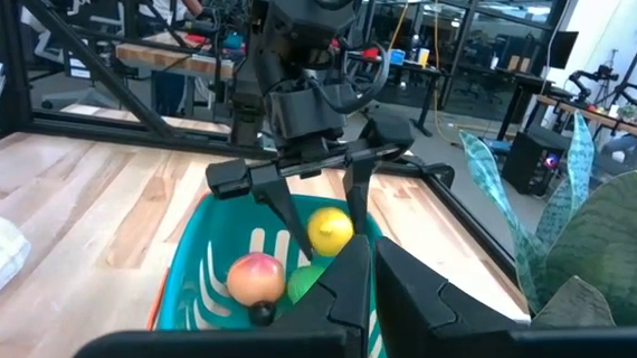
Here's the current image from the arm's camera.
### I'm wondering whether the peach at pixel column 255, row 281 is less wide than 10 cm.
yep

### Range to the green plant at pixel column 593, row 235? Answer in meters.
Its depth is about 0.229 m.

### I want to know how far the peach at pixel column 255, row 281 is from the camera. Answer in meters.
Looks like 0.392 m.

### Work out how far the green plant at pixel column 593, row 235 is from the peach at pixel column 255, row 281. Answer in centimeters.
I get 30.8 cm.

